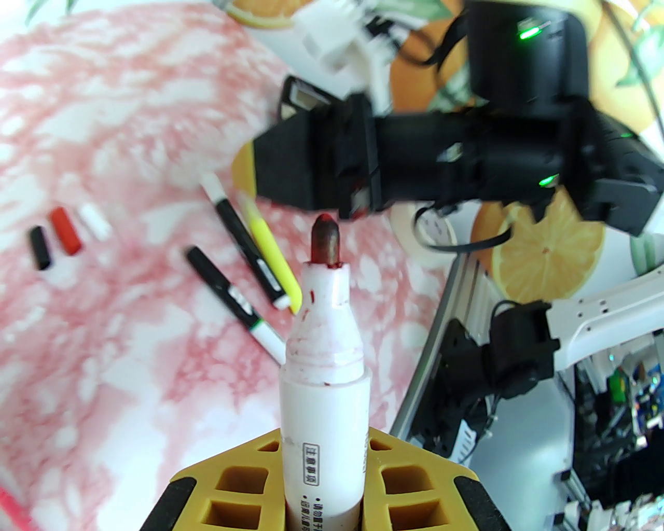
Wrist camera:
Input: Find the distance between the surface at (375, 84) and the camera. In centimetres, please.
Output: 17.8cm.
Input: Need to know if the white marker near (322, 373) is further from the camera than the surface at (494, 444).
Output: No.
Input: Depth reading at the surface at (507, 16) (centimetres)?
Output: 10.5cm.
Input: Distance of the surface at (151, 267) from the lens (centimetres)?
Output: 24.8cm.
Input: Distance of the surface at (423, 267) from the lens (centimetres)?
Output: 48.5cm.
